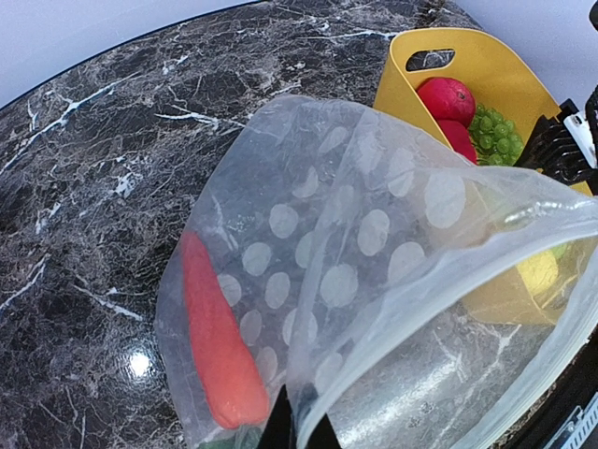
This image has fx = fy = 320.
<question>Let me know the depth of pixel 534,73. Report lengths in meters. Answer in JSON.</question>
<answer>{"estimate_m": 0.490}</answer>
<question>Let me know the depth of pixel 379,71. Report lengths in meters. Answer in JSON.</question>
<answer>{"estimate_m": 0.398}</answer>
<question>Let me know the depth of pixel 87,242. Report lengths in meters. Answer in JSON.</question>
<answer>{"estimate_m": 0.284}</answer>
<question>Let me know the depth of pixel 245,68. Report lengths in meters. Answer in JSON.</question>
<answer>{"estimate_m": 0.376}</answer>
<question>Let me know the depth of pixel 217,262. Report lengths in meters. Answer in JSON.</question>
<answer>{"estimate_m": 0.194}</answer>
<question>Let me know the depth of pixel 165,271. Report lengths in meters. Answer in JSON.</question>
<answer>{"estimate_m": 0.282}</answer>
